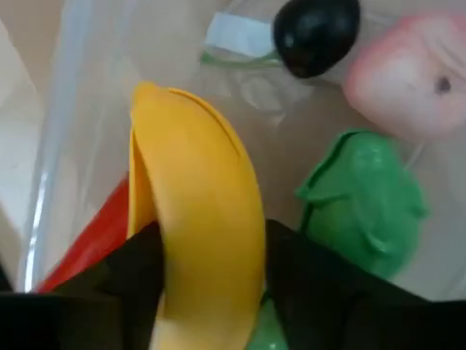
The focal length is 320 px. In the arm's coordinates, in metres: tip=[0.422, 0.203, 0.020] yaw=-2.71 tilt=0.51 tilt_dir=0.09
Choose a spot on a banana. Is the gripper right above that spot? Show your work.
Banana: at (199, 214)
Spot straight below the gripper: (216, 233)
Offset right in the image ≈ 0.004 m
Offset up in the image ≈ 0.014 m
Image right, in the arm's axes = (cos(yaw), sin(yaw)) = (cos(-2.71), sin(-2.71)) = (-0.908, -0.418)
Image up, in the arm's axes = (-sin(yaw), cos(yaw)) = (0.418, -0.908)
Move = offset right · image right + offset up · image up = 0.004 · (-0.908, -0.418) + 0.014 · (0.418, -0.908) = (0.002, -0.014) m
Target = tip + move = (0.422, 0.203) + (0.002, -0.014) = (0.424, 0.189) m
Distance to move = √(0.002² + (-0.014)²) = 0.014 m
Lined up (within 0.02 m)? 0.014 < 0.02, so yes
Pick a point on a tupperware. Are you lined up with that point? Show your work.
Tupperware: at (83, 108)
Spot straight below the gripper: (216, 233)
Offset right in the image ≈ -0.077 m
Offset up in the image ≈ 0.045 m
Image right, in the arm's axes = (cos(yaw), sin(yaw)) = (cos(-2.71), sin(-2.71)) = (-0.908, -0.418)
Image up, in the arm's axes = (-sin(yaw), cos(yaw)) = (0.418, -0.908)
Move = offset right · image right + offset up · image up = -0.077 · (-0.908, -0.418) + 0.045 · (0.418, -0.908) = (0.089, -0.009) m
Target = tip + move = (0.422, 0.203) + (0.089, -0.009) = (0.511, 0.194) m
Distance to move = √(0.089² + (-0.009)²) = 0.089 m
Lined up (within 0.02 m)? 0.089 ≥ 0.02, so no
